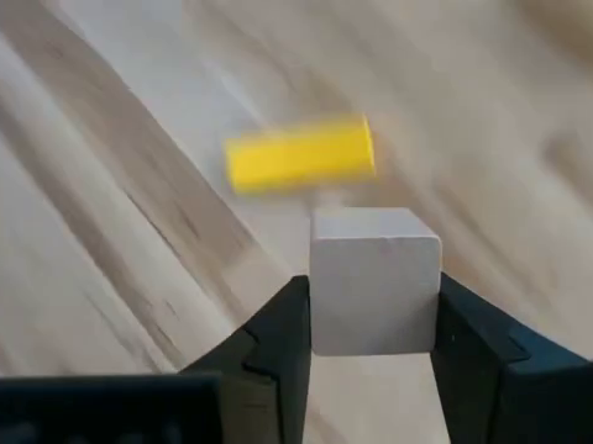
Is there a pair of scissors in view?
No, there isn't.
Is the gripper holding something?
Yes, the gripper is holding a pale block between its fingers.
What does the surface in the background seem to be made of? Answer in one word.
Wood
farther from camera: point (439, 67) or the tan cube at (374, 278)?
Point (439, 67)
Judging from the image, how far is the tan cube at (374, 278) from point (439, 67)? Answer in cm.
15.6 centimetres
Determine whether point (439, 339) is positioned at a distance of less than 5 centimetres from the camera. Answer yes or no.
No
